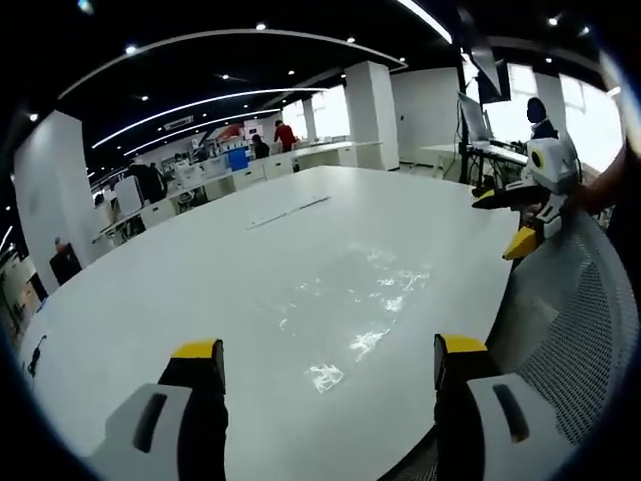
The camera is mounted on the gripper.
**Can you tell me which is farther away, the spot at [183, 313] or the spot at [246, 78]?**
spot at [246, 78]

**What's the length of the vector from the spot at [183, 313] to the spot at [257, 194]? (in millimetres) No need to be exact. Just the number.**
721

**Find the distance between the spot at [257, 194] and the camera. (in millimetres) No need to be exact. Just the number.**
927

